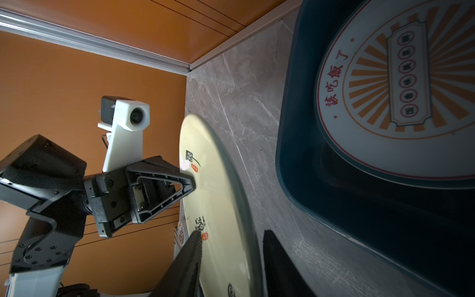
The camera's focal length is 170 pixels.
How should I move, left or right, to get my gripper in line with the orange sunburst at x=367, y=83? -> right
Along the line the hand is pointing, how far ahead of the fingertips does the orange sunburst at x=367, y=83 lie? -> roughly 0.124m
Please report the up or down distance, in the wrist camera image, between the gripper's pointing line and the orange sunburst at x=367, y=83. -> up: 0.062m
